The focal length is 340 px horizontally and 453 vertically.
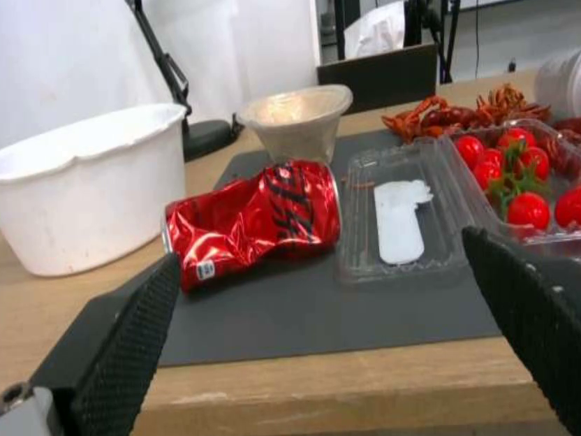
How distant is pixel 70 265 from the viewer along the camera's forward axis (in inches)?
13.34

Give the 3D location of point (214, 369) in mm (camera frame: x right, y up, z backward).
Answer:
(-47, -70, -212)

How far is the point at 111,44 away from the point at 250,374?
782mm

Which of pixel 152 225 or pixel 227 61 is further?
pixel 227 61

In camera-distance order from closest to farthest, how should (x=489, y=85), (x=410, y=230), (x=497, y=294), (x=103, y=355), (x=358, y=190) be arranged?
1. (x=103, y=355)
2. (x=497, y=294)
3. (x=410, y=230)
4. (x=358, y=190)
5. (x=489, y=85)

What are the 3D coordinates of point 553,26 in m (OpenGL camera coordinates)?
(1.910, 1.041, -2.473)

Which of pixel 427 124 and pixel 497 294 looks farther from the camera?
pixel 427 124

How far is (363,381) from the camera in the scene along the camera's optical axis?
18.5 cm

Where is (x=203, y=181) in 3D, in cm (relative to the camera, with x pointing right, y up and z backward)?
(-13.1, 4.2, -51.9)

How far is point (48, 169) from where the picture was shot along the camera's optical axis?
294 mm

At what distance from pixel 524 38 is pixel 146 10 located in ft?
9.101

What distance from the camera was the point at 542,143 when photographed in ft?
1.115

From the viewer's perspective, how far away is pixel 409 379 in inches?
7.16

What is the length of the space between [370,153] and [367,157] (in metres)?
0.011

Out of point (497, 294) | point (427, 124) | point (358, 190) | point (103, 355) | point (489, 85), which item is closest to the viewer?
point (103, 355)

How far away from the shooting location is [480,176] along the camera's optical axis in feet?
0.988

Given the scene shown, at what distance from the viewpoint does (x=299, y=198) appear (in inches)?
10.77

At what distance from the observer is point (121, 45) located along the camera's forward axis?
77.7 centimetres

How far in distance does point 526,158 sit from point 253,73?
56.2 centimetres

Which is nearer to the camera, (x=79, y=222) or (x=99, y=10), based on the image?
(x=79, y=222)

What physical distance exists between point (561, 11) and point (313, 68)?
2.694 m

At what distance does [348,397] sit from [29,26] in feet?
3.119

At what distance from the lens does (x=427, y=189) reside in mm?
333
